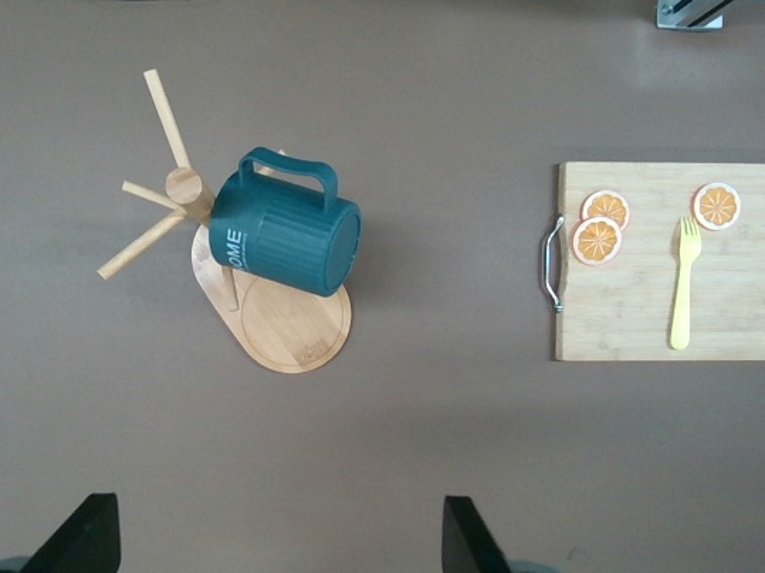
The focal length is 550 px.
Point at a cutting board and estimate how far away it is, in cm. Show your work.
Pixel: (618, 301)
Opposite edges: (660, 163), (660, 359)
Span in pixels = 359 - 163 = 196 px
Physical span ≈ 23.5 cm
Depth = focal length * physical span / span in pixels = 550 * 23.5 / 196 = 65.9 cm
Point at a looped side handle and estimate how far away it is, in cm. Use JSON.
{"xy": [315, 169], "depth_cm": 38.8}
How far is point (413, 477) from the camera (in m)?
0.671
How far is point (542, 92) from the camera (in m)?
0.659
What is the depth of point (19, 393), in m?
0.647
